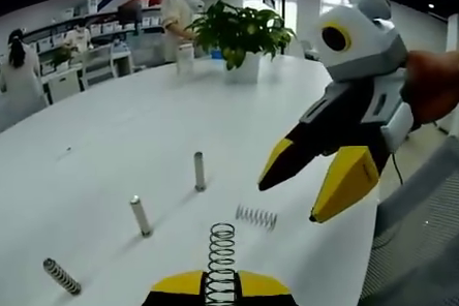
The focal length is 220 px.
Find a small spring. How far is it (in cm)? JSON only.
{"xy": [255, 216], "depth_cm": 27.3}
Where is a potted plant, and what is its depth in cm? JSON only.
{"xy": [246, 33], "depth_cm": 64.0}
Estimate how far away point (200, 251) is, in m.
0.232
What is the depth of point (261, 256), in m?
0.226
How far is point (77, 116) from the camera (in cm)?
59.1
